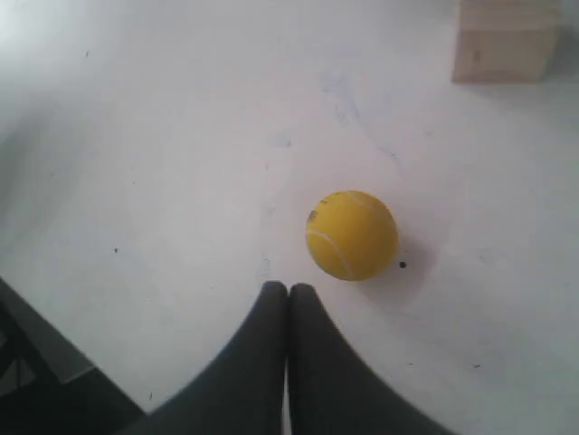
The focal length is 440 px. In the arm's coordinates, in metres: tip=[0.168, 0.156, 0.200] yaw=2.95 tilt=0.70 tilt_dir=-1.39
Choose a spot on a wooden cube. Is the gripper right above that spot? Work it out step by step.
Wooden cube: pixel (507, 36)
Going straight down, the gripper lands at: (366, 326)
Error right in the picture ≈ 0.101 m
Error up in the picture ≈ 0.179 m
Picture right, in the arm's axes = (cos(yaw), sin(yaw)) = (cos(2.95), sin(2.95)) = (-0.982, 0.190)
Picture up, in the arm's axes = (-sin(yaw), cos(yaw)) = (-0.190, -0.982)
Move = error right × picture right + error up × picture up = 0.101 × (-0.982, 0.190) + 0.179 × (-0.190, -0.982) = (-0.133, -0.157) m
New position = tip + move = (0.168, 0.156) + (-0.133, -0.157) = (0.035, -0.001) m
Length of the move = √((-0.133)² + (-0.157)²) = 0.206 m
Lined up (within 0.02 m)? 0.206 ≥ 0.02, so no
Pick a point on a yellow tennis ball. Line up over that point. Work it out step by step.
Yellow tennis ball: pixel (350, 235)
Going straight down, the gripper lands at: (366, 326)
Error right in the picture ≈ -0.002 m
Error up in the picture ≈ 0.052 m
Picture right, in the arm's axes = (cos(yaw), sin(yaw)) = (cos(2.95), sin(2.95)) = (-0.982, 0.190)
Picture up, in the arm's axes = (-sin(yaw), cos(yaw)) = (-0.190, -0.982)
Move = error right × picture right + error up × picture up = -0.002 × (-0.982, 0.190) + 0.052 × (-0.190, -0.982) = (-0.008, -0.051) m
New position = tip + move = (0.168, 0.156) + (-0.008, -0.051) = (0.160, 0.105) m
Length of the move = √((-0.008)² + (-0.051)²) = 0.052 m
Lined up already (within 0.02 m)? 0.052 ≥ 0.02, so no
